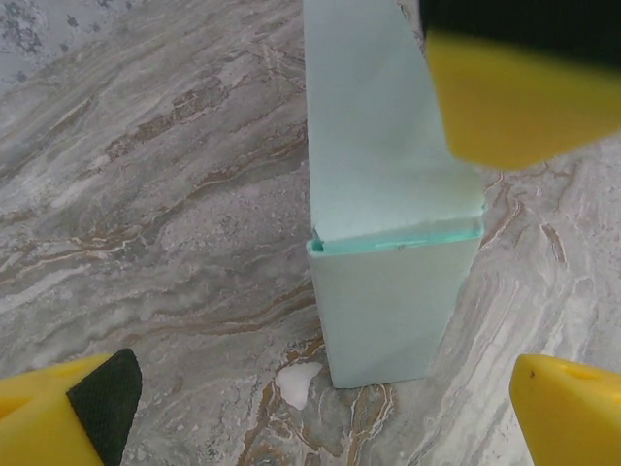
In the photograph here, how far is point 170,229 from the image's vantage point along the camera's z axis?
239 mm

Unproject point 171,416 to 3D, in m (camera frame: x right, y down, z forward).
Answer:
(-0.064, 0.082, 0.168)

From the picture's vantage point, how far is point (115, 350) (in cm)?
19.2

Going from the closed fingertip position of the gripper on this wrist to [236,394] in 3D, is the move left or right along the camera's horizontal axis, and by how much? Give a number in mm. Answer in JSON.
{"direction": "left", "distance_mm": 37}

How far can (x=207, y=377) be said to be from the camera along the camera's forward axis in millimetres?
177

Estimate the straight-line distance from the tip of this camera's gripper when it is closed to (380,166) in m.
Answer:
0.056

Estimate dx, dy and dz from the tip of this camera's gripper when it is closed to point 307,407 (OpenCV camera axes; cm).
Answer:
(-0.5, 4.0, 7.1)

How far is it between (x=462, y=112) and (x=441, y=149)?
3.6 cm

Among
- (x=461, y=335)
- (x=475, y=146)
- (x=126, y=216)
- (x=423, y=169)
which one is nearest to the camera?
(x=475, y=146)

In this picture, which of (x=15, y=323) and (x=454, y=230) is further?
(x=15, y=323)

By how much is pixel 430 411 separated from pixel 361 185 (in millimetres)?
109

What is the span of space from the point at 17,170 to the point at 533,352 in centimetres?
37.4

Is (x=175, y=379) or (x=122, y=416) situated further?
(x=175, y=379)

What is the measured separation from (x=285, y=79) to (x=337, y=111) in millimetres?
235

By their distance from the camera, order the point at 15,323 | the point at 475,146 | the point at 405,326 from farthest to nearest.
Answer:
the point at 15,323
the point at 405,326
the point at 475,146

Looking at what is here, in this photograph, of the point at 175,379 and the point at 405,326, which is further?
the point at 175,379

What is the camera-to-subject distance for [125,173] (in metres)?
0.280

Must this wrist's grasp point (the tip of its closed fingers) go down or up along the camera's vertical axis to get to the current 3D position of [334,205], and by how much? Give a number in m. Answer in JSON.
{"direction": "up", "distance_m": 0.042}

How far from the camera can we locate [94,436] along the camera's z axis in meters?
0.078

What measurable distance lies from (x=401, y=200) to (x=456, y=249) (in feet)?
0.059

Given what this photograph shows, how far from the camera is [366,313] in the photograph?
0.114 m

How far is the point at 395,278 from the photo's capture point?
0.332 ft

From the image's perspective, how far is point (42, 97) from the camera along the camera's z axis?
37.1 cm

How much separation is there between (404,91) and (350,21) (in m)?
0.052

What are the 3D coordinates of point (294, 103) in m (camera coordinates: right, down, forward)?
(-0.017, -0.105, 0.306)

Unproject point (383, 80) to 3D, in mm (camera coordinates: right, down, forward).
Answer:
(23, -51, 126)

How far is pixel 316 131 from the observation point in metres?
0.116
